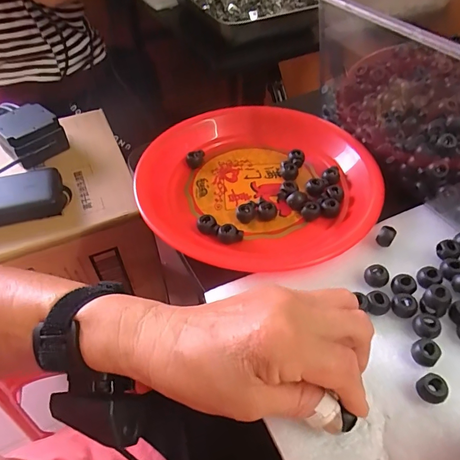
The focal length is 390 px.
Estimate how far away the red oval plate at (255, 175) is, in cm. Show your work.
Edges: (133, 189), (385, 189)
True span ≈ 24.7 cm
Apparent span = 385 - 133 = 252 px
Depth = focal length * true span / apparent span = 390 * 24.7 / 252 = 38.2 cm
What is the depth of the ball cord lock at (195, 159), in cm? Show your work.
Edges: (195, 150), (195, 169)
True span ≈ 2.1 cm
Apparent span = 169 - 150 = 19 px
Depth = focal length * true span / apparent span = 390 * 2.1 / 19 = 43.1 cm
